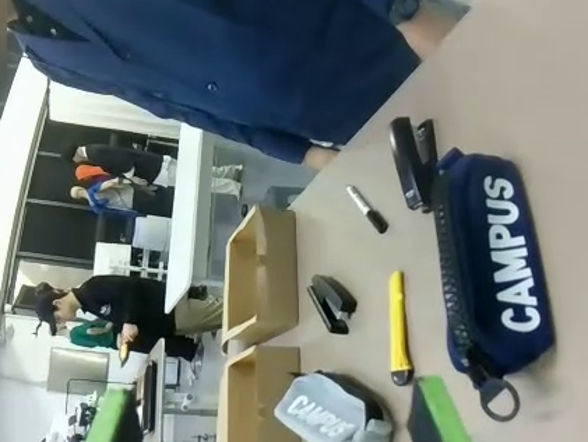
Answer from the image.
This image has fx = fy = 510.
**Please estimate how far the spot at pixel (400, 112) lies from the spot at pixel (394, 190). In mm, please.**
117 mm.

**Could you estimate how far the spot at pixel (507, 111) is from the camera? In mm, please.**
506 mm.

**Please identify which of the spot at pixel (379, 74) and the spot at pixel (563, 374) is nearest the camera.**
The spot at pixel (563, 374).

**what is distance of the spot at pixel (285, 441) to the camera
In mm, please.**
802 mm.

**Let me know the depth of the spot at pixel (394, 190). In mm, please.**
698 mm.

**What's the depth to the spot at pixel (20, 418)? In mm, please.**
5156 mm.

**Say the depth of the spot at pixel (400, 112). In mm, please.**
712 mm.

